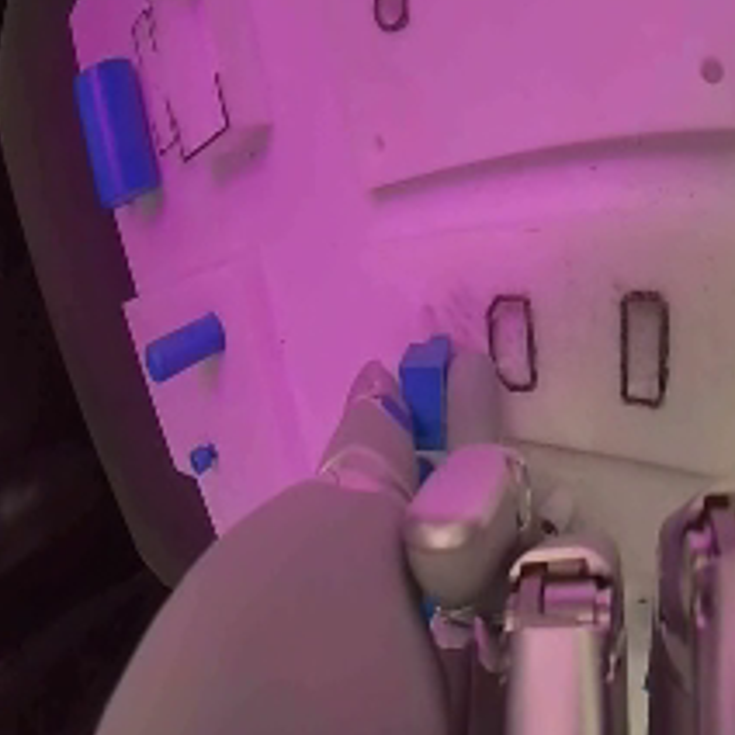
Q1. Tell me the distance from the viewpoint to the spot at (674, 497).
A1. 0.120 m

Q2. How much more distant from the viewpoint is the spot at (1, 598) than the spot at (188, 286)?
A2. 0.543 m

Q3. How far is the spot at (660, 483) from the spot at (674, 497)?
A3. 0.005 m

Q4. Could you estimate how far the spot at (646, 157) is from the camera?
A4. 0.103 m

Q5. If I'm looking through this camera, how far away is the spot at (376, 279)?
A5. 0.171 m

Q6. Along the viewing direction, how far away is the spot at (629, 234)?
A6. 0.108 m

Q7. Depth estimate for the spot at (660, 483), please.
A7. 0.122 m

